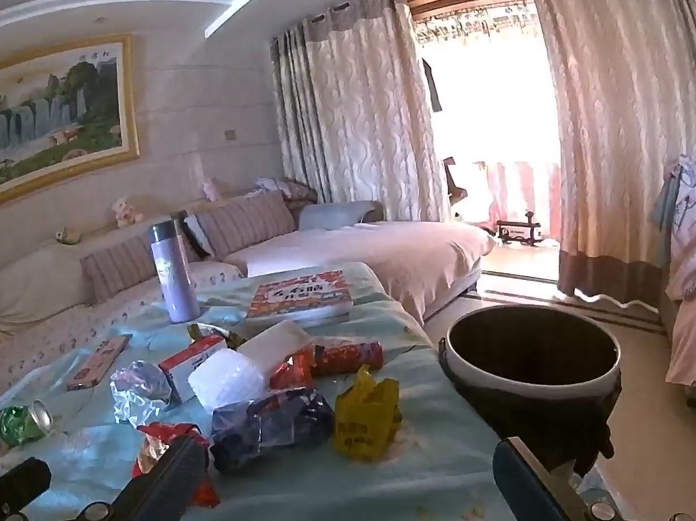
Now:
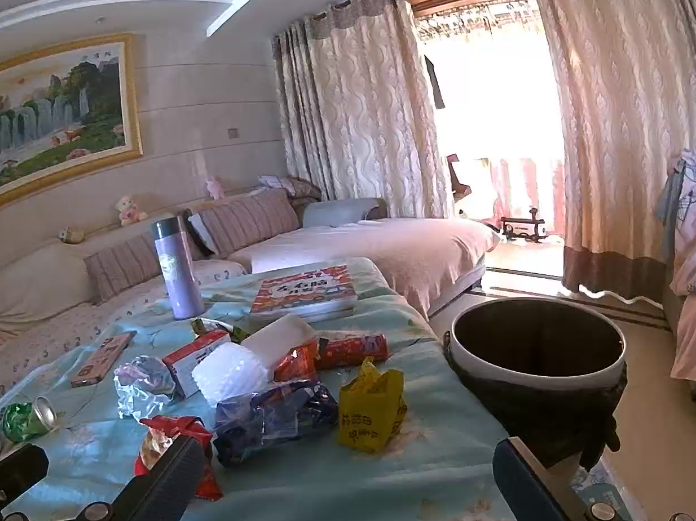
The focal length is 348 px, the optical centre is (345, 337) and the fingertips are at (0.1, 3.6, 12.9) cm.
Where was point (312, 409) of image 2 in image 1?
[308, 417]
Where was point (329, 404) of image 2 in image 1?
[325, 412]
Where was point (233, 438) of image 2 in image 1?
[230, 445]
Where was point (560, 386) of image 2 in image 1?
[554, 395]
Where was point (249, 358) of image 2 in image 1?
[245, 364]
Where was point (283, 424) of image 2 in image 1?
[279, 432]
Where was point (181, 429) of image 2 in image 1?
[179, 435]
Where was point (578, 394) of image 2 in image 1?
[572, 403]
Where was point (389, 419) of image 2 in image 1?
[384, 427]
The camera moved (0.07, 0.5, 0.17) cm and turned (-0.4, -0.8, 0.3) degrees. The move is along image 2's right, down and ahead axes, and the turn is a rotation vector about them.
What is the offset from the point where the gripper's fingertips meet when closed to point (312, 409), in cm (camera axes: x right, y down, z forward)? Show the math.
In image 1: (308, 417)
Lens distortion: small
Without the rotation = (308, 417) rotated by (0.4, 0.8, -0.3) degrees = (313, 415)
Disparity in y = 415 - 409 = 6 px, too small to triangulate
Estimated depth ≈ 26.1 cm
Right of the camera = (x - centre x) · depth / focal length = (312 - 345) · 26.1 / 348 = -2.5 cm
Down from the camera = (y - centre y) · depth / focal length = (409 - 337) · 26.1 / 348 = 5.4 cm
Offset = (right, down, depth) - fingertips = (-2.5, 5.4, 26.1) - (0.1, 3.6, 12.9) = (-2.6, 1.8, 13.2) cm
Between the fingers? no
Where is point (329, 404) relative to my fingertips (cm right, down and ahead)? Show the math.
In image 1: (325, 412)
Lens distortion: small
Without the rotation = (325, 412) rotated by (0.4, 0.8, -0.3) degrees = (330, 410)
Disparity in y = 410 - 404 = 6 px, too small to triangulate
Estimated depth ≈ 27.0 cm
Right of the camera = (x - centre x) · depth / focal length = (329 - 345) · 27.0 / 348 = -1.2 cm
Down from the camera = (y - centre y) · depth / focal length = (404 - 337) · 27.0 / 348 = 5.2 cm
Offset = (right, down, depth) - fingertips = (-1.2, 5.2, 27.0) - (0.1, 3.6, 12.9) = (-1.3, 1.6, 14.1) cm
Between the fingers? no
